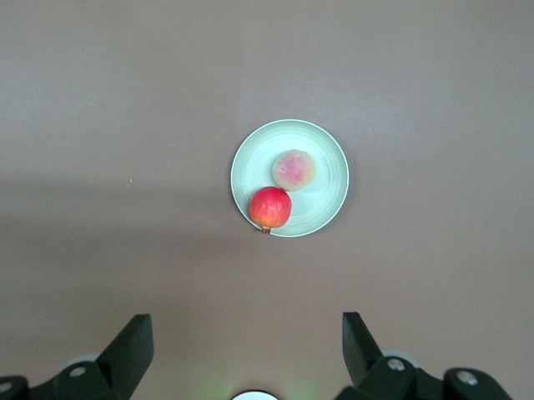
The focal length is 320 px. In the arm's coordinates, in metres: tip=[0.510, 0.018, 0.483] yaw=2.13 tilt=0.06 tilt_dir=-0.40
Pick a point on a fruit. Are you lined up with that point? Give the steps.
Fruit: at (269, 210)
Spot straight below the gripper: (271, 200)
Gap right in the image ≈ -0.003 m
Gap up in the image ≈ -0.018 m
Image right, in the arm's axes = (cos(yaw), sin(yaw)) = (cos(2.13), sin(2.13)) = (-0.531, 0.848)
Image up, in the arm's axes = (-sin(yaw), cos(yaw)) = (-0.848, -0.531)
Move = gap right × image right + gap up × image up = -0.003 × (-0.531, 0.848) + (-0.018) × (-0.848, -0.531) = (0.017, 0.007) m
Target = tip + move = (0.510, 0.018) + (0.017, 0.007) = (0.527, 0.025) m
Length of the move = √(0.017² + 0.007²) = 0.018 m
Lined up (within 0.02 m)? 0.018 < 0.02, so yes
